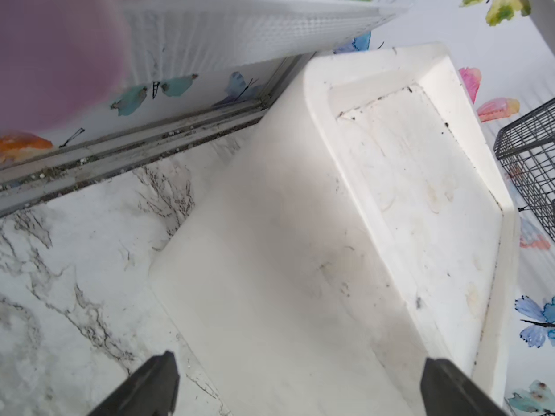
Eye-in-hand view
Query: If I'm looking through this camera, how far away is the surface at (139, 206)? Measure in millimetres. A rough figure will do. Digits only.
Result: 351
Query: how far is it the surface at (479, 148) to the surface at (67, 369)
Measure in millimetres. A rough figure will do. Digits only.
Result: 453
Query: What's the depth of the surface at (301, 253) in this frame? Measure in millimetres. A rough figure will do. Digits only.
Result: 157
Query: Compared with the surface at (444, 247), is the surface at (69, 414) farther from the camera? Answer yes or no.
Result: yes
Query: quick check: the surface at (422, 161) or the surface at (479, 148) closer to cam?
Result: surface at (422, 161)
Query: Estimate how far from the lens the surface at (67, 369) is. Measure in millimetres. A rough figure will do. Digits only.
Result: 265
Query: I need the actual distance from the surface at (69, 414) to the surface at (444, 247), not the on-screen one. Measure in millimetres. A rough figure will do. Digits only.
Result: 311
